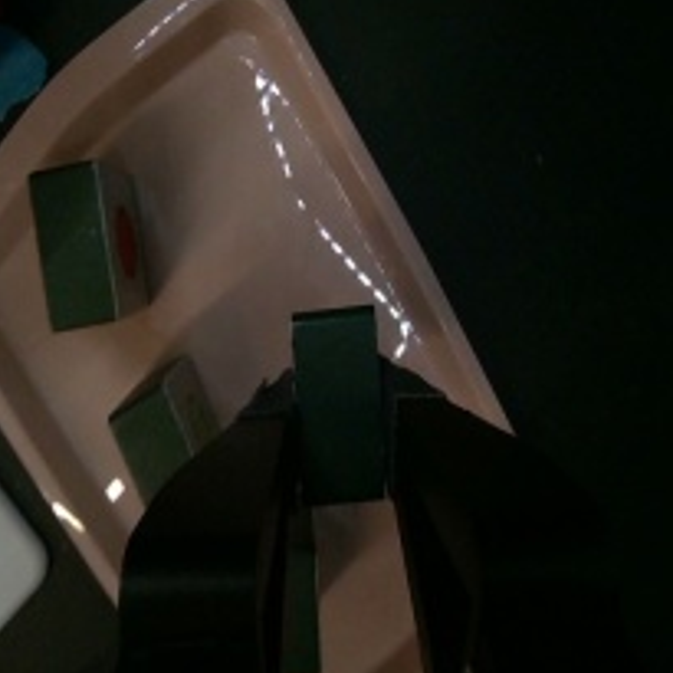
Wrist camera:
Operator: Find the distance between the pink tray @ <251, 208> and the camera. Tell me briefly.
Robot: About 18.3 cm from the camera.
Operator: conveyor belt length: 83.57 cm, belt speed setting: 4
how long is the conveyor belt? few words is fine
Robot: 83.57 cm
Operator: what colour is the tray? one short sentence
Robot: The tray is pink.
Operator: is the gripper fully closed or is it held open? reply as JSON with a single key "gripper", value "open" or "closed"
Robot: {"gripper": "open"}
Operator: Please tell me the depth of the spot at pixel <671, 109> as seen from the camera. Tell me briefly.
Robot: Approximately 19.8 cm.
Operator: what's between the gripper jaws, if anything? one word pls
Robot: Block
